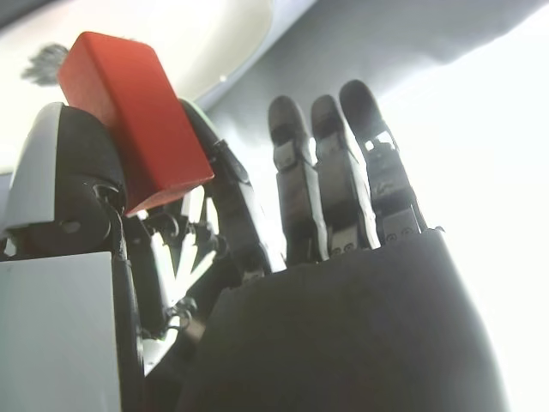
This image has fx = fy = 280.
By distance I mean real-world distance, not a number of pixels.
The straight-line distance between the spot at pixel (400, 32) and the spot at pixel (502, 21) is 95 mm.
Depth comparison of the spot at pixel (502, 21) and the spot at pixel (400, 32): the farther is the spot at pixel (400, 32).
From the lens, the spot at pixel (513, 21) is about 248 mm away.
